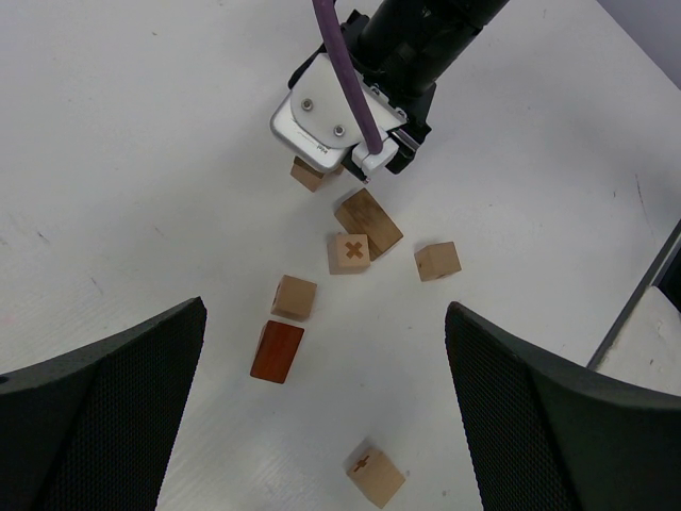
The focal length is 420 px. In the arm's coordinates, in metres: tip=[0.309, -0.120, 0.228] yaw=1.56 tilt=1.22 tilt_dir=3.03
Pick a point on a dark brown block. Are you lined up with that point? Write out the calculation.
Dark brown block: pixel (280, 340)
Spot straight below the gripper: (266, 357)
Offset right in the image ≈ 0.010 m
Offset up in the image ≈ 0.013 m
Image right, in the arm's axes = (cos(yaw), sin(yaw)) = (cos(1.56), sin(1.56)) = (0.011, 1.000)
Image up, in the arm's axes = (-sin(yaw), cos(yaw)) = (-1.000, 0.011)
Move = offset right × image right + offset up × image up = 0.010 × (0.011, 1.000) + 0.013 × (-1.000, 0.011) = (-0.013, 0.010) m
Target = tip + move = (0.309, -0.120) + (-0.013, 0.010) = (0.296, -0.110) m
Distance to move = √((-0.013)² + 0.010²) = 0.016 m
Lined up (within 0.02 m)? 0.016 < 0.02, so yes
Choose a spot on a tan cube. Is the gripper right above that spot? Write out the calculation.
Tan cube: pixel (436, 260)
Spot straight below the gripper: (266, 357)
Offset right in the image ≈ 0.153 m
Offset up in the image ≈ 0.094 m
Image right, in the arm's axes = (cos(yaw), sin(yaw)) = (cos(1.56), sin(1.56)) = (0.011, 1.000)
Image up, in the arm's axes = (-sin(yaw), cos(yaw)) = (-1.000, 0.011)
Move = offset right × image right + offset up × image up = 0.153 × (0.011, 1.000) + 0.094 × (-1.000, 0.011) = (-0.092, 0.154) m
Target = tip + move = (0.309, -0.120) + (-0.092, 0.154) = (0.217, 0.034) m
Distance to move = √((-0.092)² + 0.154²) = 0.179 m
Lined up (within 0.02 m)? 0.179 ≥ 0.02, so no
